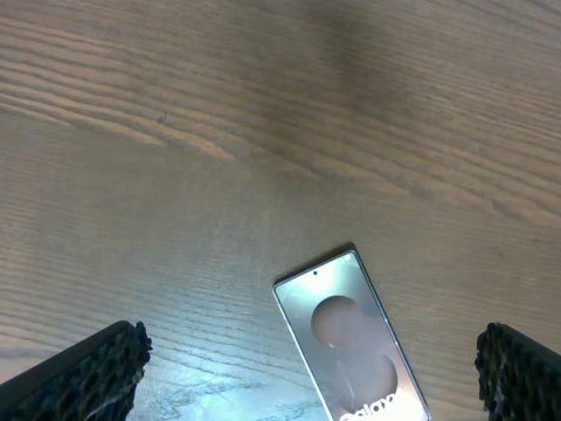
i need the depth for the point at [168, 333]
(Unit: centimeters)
32 centimeters
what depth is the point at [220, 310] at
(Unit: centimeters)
32 centimeters
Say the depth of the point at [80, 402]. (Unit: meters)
0.08 meters
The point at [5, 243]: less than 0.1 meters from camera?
No
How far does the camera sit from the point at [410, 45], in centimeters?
35 centimeters
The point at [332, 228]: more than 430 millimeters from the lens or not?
No
